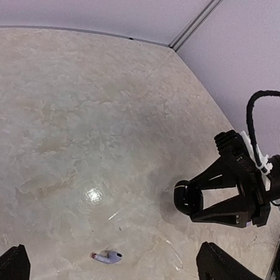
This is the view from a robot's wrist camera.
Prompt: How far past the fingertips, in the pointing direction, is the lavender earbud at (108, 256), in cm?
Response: 9.2 cm

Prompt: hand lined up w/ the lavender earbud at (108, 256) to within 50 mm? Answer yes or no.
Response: no

